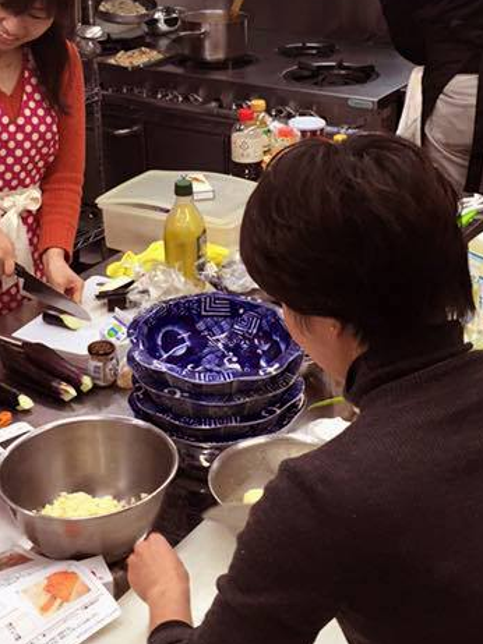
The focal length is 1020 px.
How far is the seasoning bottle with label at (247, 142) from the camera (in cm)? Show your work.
Edge pixels: (247, 103), (247, 179)
Real size ≈ 19.0 cm
Size in the image = 179 − 103 = 76 px
Depth = focal length × real size ÷ size in the image = 1020 × 19.0 ÷ 76 = 255.0 cm
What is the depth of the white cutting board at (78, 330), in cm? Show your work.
Edge pixels: (13, 337), (100, 276)
Real size ≈ 21.2 cm
Size in the image = √((100 − 13)² + (337 − 276)²) = 106 px
Depth = focal length × real size ÷ size in the image = 1020 × 21.2 ÷ 106 = 204.0 cm
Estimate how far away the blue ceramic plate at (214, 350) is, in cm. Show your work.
Edge pixels: (128, 354), (302, 354)
Real size ≈ 29.5 cm
Size in the image = 302 − 128 = 174 px
Depth = focal length × real size ÷ size in the image = 1020 × 29.5 ÷ 174 = 172.9 cm
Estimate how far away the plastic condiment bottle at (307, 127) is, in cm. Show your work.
Edge pixels: (289, 128), (325, 122)
Real size ≈ 9.5 cm
Size in the image = √((325 − 289)² + (128 − 122)²) = 36 px
Depth = focal length × real size ÷ size in the image = 1020 × 9.5 ÷ 36 = 269.2 cm
